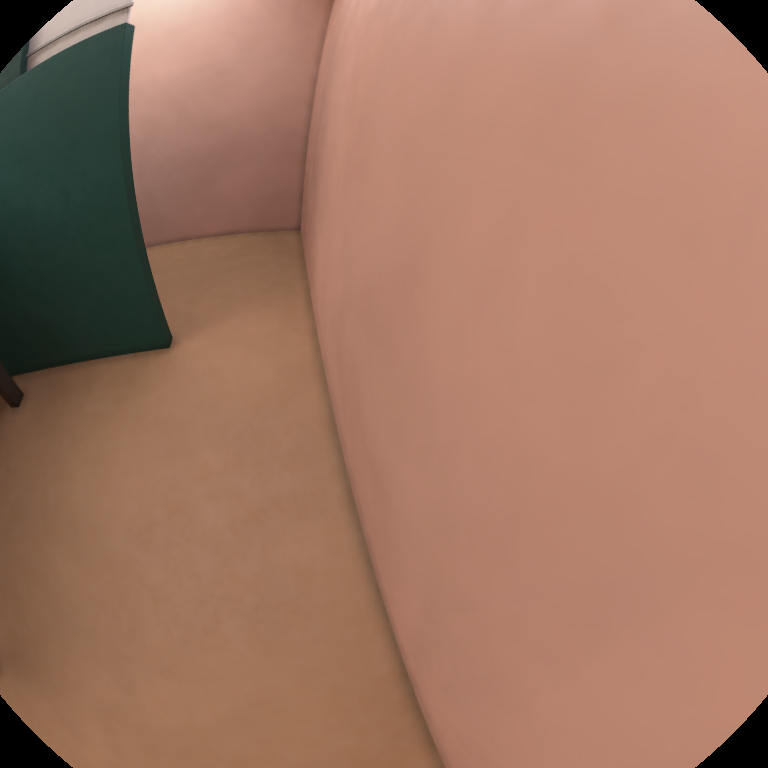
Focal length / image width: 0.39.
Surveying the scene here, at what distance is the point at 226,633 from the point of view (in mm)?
371

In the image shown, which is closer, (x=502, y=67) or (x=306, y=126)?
(x=502, y=67)

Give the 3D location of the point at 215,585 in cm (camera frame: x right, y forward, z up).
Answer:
(-33.5, 43.0, -40.0)

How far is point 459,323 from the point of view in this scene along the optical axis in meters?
0.187

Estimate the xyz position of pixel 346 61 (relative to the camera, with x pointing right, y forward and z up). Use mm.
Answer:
(-83, 373, 710)

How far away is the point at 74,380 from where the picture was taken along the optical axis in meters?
0.608

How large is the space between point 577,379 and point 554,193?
83 mm

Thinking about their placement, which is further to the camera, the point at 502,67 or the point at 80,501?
the point at 80,501

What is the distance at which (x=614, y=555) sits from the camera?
0.083 meters

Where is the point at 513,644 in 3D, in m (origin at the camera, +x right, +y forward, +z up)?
(0.089, 0.136, -0.180)

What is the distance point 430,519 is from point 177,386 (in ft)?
2.556

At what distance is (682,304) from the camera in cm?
5.8

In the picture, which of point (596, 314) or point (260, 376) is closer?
point (596, 314)

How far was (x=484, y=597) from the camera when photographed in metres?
0.173

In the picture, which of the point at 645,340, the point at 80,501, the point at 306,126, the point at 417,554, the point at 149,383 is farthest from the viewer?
the point at 306,126

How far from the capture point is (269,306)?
98.8 cm

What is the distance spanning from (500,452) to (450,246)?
0.136 meters

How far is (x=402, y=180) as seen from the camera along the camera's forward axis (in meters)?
0.235

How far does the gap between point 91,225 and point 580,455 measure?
95.7 centimetres

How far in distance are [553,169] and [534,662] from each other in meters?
0.276

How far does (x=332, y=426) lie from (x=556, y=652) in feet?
2.206

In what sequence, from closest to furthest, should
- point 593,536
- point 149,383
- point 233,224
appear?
point 593,536
point 149,383
point 233,224

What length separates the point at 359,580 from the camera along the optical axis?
1.659ft
